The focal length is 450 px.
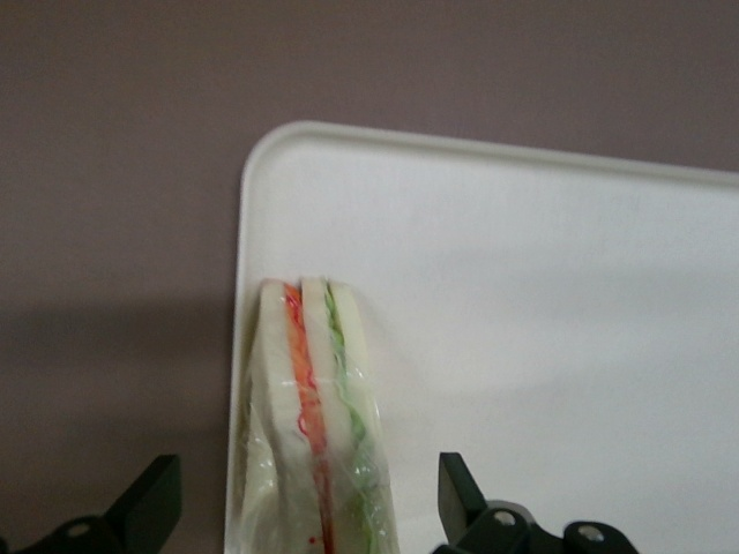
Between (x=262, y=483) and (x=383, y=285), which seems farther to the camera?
(x=383, y=285)

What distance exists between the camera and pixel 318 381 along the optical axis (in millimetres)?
189

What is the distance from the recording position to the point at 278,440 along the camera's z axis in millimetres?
175

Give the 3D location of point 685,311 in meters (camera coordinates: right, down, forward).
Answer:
(0.204, 0.018, 0.290)

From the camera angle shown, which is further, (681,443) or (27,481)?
(681,443)

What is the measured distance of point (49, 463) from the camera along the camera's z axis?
8.99 inches

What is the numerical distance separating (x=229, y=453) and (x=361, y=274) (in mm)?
120

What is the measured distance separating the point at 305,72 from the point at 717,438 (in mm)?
350

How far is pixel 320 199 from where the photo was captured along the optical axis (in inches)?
9.65

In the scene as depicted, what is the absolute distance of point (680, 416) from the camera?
29.2 centimetres

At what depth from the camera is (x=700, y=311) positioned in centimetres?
29.2

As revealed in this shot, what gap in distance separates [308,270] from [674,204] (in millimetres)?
237

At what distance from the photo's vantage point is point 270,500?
0.17 meters

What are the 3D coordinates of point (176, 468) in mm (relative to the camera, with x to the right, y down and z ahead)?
(-61, 58, 138)

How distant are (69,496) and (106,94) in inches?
8.20

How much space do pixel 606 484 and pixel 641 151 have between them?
0.21 meters

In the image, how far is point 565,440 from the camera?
0.905 ft

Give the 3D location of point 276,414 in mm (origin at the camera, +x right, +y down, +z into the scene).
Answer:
(-38, 52, 177)

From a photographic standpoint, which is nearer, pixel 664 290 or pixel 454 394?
pixel 454 394

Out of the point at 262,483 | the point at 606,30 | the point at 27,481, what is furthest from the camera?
the point at 606,30

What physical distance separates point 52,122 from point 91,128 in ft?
0.06

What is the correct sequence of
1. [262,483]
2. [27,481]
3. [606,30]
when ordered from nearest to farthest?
1. [262,483]
2. [27,481]
3. [606,30]

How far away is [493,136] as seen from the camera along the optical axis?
0.26 meters
